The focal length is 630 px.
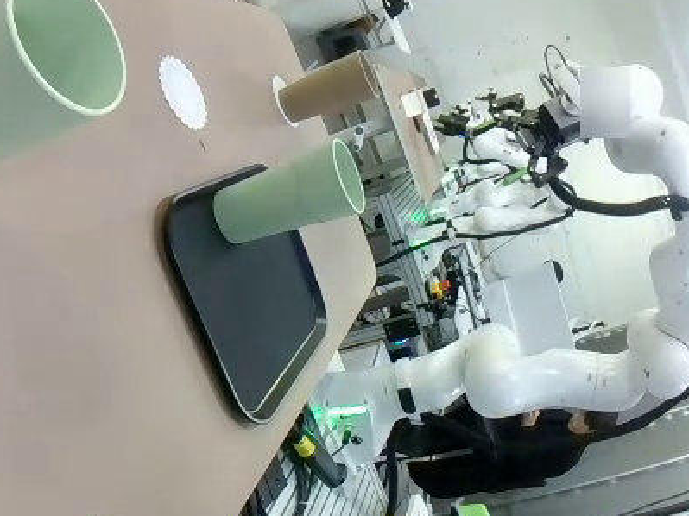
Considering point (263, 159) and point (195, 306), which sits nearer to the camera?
point (195, 306)

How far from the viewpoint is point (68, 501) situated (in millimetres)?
372

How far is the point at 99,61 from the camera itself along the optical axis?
1.006 feet

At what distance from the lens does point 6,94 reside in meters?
0.250

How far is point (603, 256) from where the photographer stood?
184.70 inches

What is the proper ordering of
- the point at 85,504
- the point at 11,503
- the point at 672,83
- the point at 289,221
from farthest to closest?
1. the point at 672,83
2. the point at 289,221
3. the point at 85,504
4. the point at 11,503

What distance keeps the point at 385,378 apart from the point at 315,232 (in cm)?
31.7

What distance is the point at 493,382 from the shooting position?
3.549 feet

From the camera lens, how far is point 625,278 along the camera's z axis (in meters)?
4.699

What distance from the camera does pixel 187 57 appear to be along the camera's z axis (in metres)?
0.797

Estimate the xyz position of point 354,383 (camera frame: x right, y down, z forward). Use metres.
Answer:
(0.022, 0.244, 1.201)

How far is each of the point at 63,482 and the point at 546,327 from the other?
2586mm

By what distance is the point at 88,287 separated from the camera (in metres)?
0.469

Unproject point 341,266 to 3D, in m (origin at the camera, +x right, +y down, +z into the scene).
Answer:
(-0.006, 0.016, 1.196)

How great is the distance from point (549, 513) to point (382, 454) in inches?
103.86

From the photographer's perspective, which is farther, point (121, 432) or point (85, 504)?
point (121, 432)

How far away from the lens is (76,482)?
15.19 inches

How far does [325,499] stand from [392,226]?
5.856ft

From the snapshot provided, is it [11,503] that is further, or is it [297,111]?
[297,111]

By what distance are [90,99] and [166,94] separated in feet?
1.408

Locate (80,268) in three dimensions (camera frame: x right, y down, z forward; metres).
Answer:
(-0.208, 0.005, 0.465)

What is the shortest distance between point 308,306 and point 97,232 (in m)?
0.493

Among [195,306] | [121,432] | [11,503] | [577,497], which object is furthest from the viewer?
[577,497]
